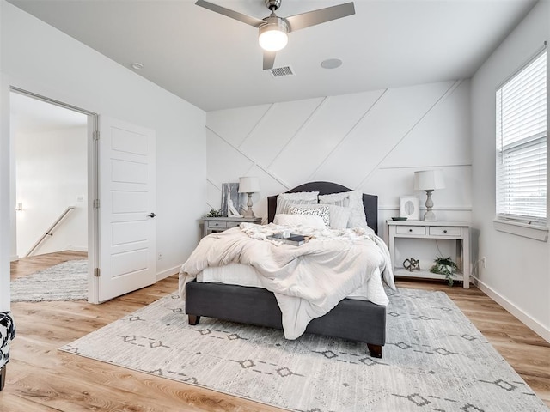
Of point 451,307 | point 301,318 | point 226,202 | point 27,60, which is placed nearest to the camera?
point 301,318

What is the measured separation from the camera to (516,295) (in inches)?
101

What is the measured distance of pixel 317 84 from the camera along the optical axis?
3.82 metres

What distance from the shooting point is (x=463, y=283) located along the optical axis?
3410 mm

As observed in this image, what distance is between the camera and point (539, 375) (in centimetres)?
169

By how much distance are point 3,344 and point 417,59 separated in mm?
4300

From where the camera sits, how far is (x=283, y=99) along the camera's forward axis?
4.41 m

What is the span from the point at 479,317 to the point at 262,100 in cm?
393

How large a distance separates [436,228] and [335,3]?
2.79m

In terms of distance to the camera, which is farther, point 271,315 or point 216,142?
point 216,142

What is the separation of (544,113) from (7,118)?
14.1ft

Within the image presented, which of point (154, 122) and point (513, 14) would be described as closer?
point (513, 14)

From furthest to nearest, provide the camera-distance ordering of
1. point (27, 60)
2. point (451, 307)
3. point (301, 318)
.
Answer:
point (451, 307) > point (27, 60) > point (301, 318)

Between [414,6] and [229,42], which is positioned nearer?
[414,6]

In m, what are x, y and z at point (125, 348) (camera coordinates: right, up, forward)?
(-1.10, -1.05, 2.03)

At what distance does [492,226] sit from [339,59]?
2530 millimetres

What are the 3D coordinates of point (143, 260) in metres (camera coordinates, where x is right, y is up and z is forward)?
(-1.68, -0.70, 3.54)

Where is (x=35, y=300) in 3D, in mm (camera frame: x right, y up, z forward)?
(-2626, -1042, 3021)

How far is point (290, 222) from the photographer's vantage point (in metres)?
3.32

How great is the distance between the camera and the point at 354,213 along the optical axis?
366 cm

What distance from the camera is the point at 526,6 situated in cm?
229

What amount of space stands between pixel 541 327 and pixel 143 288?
13.2 feet

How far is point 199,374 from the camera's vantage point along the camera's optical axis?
5.67 ft
